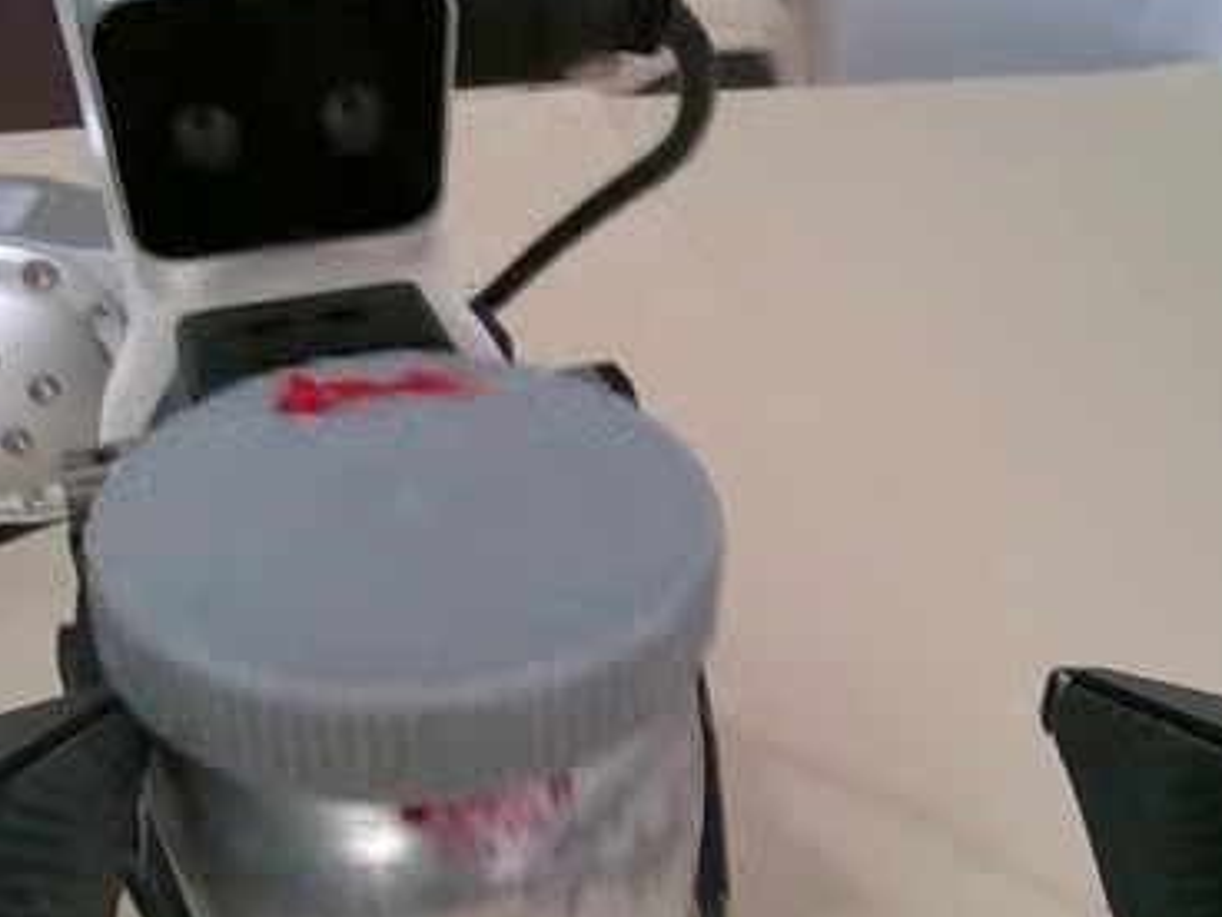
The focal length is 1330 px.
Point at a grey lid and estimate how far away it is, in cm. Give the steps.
Pixel: (390, 576)
Edges: (87, 576), (718, 576)
Span in the image = 718 − 87 = 631 px
Real span ≈ 4.4 cm
Depth = focal length × real span / span in the image = 1330 × 4.4 / 631 = 9.3 cm
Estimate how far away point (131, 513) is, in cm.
9.8
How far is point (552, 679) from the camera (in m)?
0.085
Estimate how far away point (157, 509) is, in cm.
9.8
